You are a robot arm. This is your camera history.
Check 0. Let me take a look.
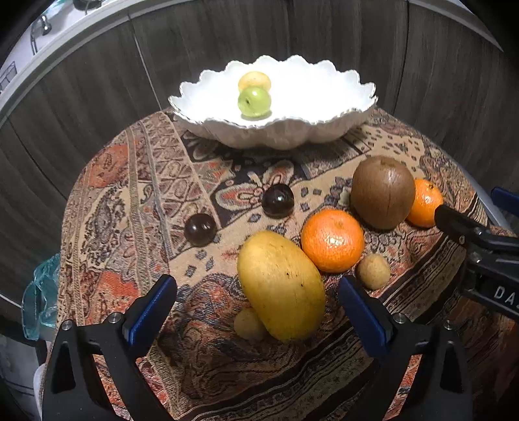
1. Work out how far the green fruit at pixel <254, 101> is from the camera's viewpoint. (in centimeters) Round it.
23 cm.
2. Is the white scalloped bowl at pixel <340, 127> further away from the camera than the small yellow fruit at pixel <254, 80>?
No.
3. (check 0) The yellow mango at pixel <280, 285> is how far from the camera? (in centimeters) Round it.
10 cm.
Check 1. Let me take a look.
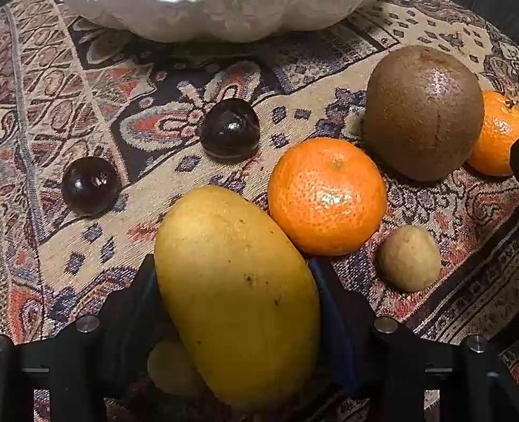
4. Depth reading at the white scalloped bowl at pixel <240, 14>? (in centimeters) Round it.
14 cm.
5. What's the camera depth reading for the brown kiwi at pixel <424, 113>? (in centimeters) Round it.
11 cm.
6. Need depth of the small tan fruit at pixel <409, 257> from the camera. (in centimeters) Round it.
11 cm.
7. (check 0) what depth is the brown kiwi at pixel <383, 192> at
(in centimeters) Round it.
12 cm.
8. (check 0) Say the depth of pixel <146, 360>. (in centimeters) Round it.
11 cm.
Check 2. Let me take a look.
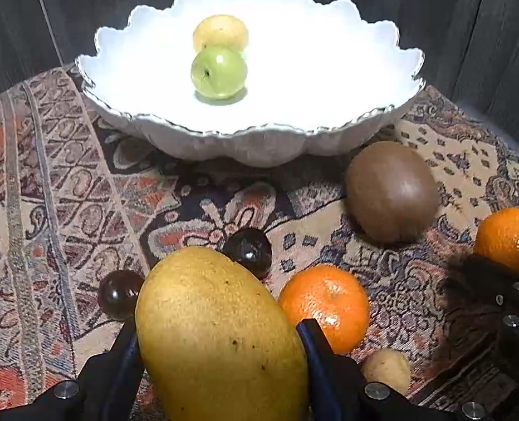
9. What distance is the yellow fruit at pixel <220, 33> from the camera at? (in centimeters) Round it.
29 cm.
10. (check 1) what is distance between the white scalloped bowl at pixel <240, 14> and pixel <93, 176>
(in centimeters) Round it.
10 cm.
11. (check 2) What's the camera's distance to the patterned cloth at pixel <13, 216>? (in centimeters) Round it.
21 cm.
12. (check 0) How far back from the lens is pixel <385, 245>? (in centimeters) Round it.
14 cm.
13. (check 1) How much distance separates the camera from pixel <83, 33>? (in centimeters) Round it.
21 cm.
